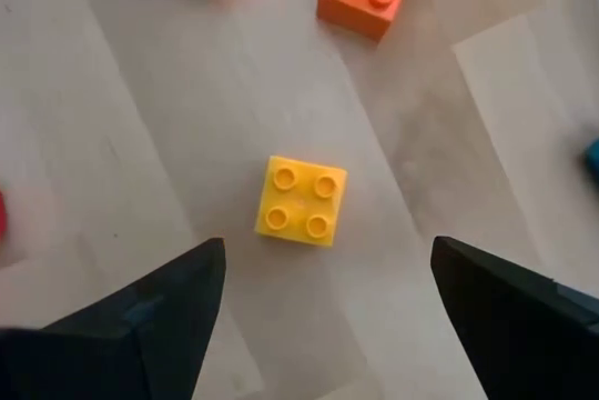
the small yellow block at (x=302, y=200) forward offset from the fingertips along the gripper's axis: 4.0 cm
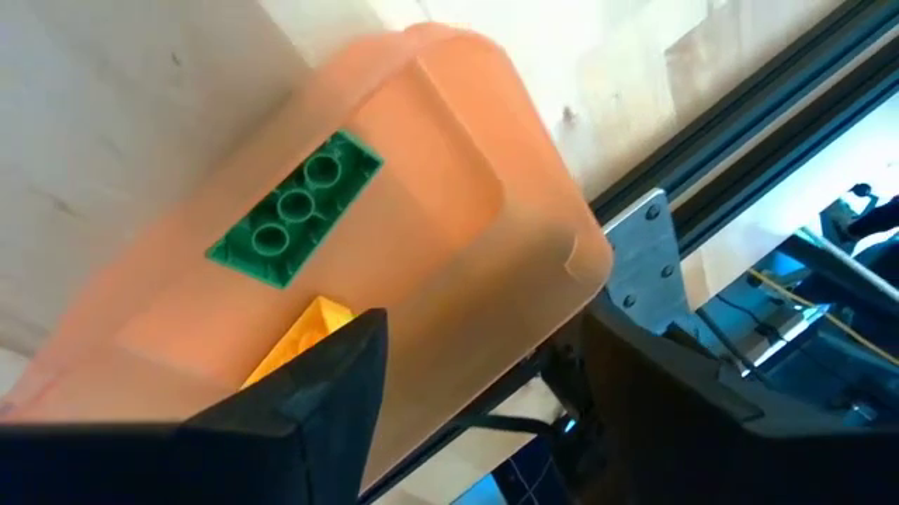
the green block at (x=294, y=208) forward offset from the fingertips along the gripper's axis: 6.4 cm
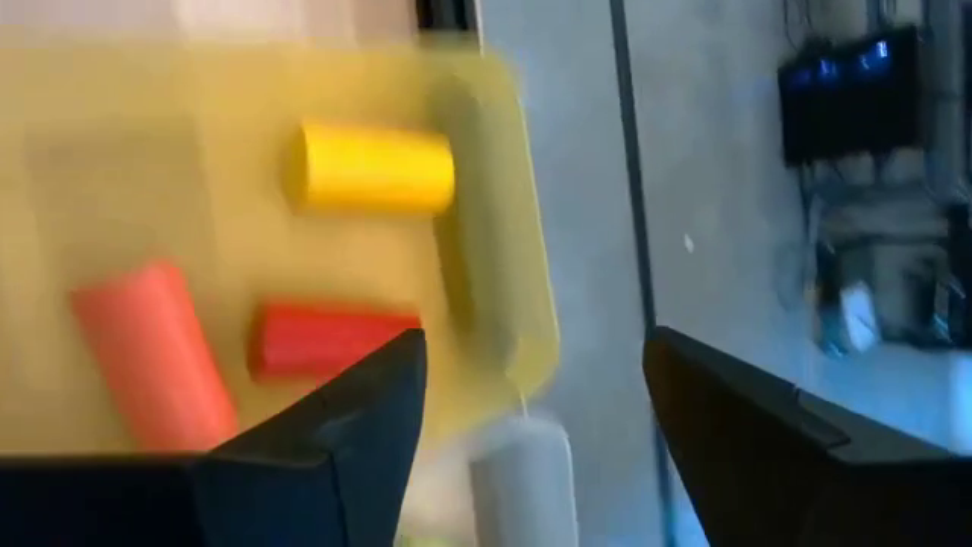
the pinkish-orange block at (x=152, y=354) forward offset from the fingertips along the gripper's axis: 3.3 cm
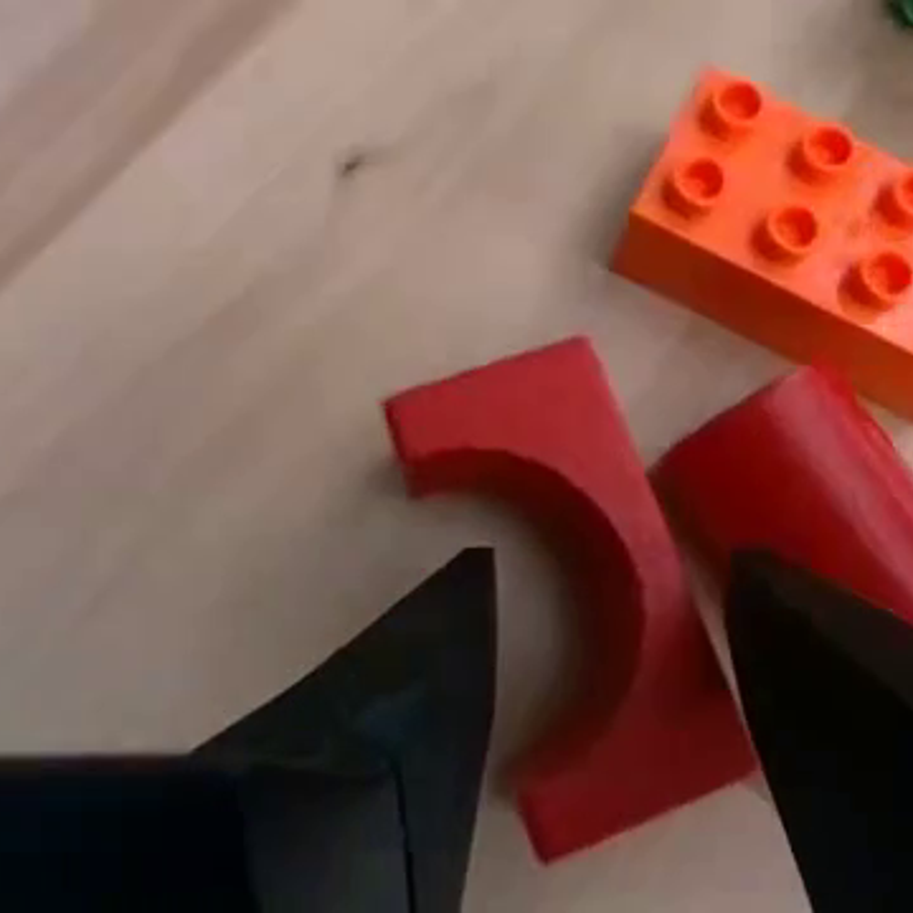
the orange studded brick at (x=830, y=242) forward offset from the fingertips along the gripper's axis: 3.7 cm
